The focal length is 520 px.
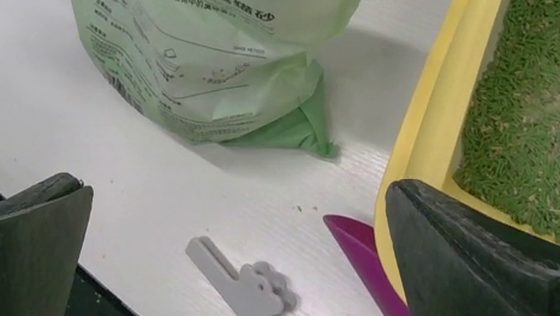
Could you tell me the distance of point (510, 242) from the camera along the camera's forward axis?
0.327ft

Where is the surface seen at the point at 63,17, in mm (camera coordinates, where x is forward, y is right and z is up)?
(568, -249, 161)

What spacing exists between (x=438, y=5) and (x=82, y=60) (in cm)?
36.3

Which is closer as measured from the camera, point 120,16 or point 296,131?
point 120,16

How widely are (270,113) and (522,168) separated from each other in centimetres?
17.3

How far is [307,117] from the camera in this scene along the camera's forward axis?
1.330 feet

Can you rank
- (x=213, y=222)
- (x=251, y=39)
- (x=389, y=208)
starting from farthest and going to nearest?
(x=213, y=222) → (x=251, y=39) → (x=389, y=208)

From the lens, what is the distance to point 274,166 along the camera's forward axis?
0.437 metres

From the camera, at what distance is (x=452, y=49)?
283 millimetres

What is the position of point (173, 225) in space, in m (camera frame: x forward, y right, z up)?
(0.460, -0.095, -0.059)

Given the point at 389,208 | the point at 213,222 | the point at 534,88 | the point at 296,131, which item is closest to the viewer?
the point at 389,208

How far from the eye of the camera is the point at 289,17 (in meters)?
0.273

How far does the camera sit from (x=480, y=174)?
1.218 ft

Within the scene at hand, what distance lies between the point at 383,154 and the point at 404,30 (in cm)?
10.3

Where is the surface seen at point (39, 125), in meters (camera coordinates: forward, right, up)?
(0.545, -0.262, 0.035)

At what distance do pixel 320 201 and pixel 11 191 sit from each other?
13.42 inches

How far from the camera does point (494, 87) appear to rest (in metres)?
0.376

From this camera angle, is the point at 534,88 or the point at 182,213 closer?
the point at 534,88

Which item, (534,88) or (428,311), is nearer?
(428,311)

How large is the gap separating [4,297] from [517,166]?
13.09 inches

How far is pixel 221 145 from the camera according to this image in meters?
0.458

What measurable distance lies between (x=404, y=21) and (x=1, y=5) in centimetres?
49.2

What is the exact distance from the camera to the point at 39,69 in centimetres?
56.4
